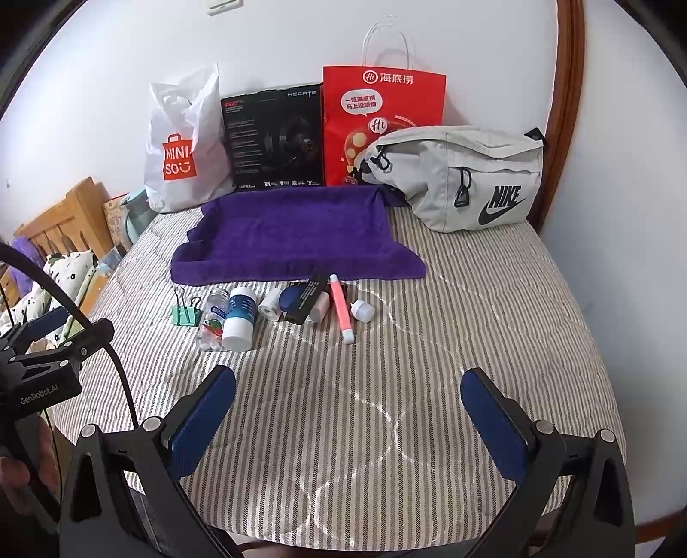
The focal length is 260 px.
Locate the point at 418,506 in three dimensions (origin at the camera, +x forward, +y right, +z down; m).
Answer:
(0.175, 0.064, 0.195)

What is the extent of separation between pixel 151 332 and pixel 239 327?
16.9 centimetres

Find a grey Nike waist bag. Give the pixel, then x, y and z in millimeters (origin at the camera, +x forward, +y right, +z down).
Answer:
(463, 180), at (364, 181, -176)

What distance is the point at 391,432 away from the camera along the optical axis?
0.748 feet

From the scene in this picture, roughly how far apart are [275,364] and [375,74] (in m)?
0.483

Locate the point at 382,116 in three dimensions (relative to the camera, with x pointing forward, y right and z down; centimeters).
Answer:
(40.2, 6.2, -31.9)

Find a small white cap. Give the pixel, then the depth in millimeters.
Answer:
(362, 310), 306 millimeters

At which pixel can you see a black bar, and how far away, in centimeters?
[307, 298], 29.3 centimeters

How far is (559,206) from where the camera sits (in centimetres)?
50.5

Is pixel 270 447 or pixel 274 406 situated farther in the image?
pixel 274 406

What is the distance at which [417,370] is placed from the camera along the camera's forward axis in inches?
10.65

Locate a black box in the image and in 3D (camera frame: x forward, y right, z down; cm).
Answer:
(274, 141), at (46.4, -15.2, -30.8)

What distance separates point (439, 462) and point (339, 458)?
0.312 ft

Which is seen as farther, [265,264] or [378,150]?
[378,150]

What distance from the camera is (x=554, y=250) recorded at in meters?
0.558

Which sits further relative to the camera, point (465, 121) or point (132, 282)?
point (465, 121)

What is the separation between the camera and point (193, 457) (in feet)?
0.204

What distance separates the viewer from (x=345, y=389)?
10.18 inches

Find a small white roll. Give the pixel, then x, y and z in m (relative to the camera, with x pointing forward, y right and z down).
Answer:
[269,303], at (0.304, -0.094, 0.014)

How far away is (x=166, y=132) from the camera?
375mm

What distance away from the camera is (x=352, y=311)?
30.9 centimetres

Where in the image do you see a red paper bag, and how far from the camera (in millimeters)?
(378, 116), 403 millimeters

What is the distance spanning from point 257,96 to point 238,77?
114mm
